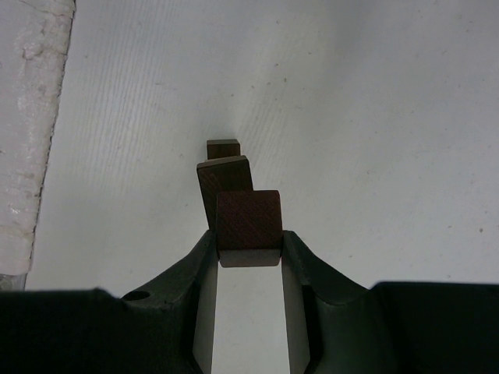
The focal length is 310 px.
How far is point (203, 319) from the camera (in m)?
0.08
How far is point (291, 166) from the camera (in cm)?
31.6
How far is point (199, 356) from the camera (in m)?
0.07
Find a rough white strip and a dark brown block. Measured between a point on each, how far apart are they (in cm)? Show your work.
Rough white strip: at (35, 26), depth ≈ 24.1 cm
Dark brown block: at (248, 214), depth ≈ 14.4 cm
Offset in the image plane ≈ 22.3 cm
Depth offset = 24.1 − 14.4 = 9.7 cm
Straight-line distance = √(offset in the image plane² + depth offset²) = √(22.3² + 9.7²) = 24.3 cm
